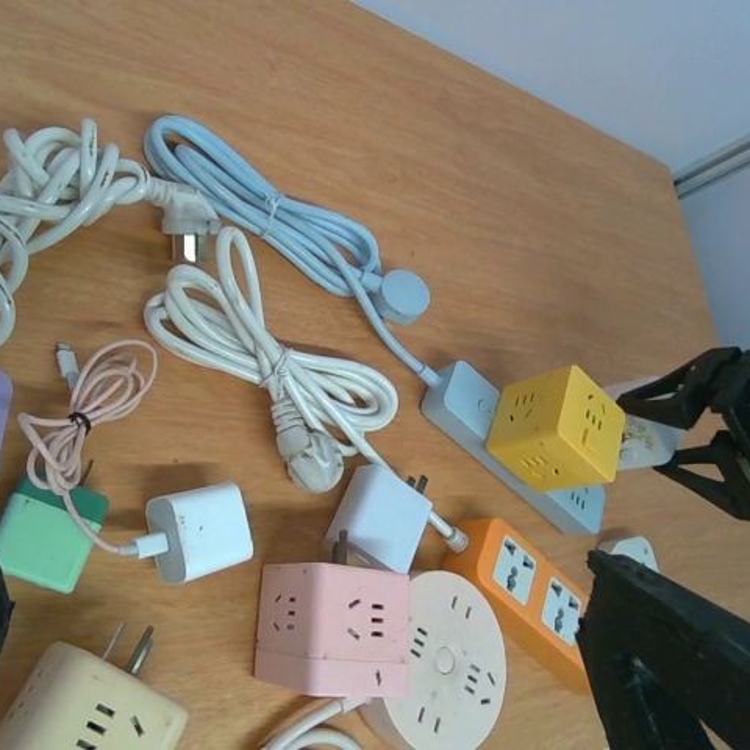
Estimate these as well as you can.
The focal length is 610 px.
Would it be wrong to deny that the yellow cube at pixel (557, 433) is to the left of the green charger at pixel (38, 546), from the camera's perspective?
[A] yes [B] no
B
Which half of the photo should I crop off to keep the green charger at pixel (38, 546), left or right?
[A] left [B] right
B
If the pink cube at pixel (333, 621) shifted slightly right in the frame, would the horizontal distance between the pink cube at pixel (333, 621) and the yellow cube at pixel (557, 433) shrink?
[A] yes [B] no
A
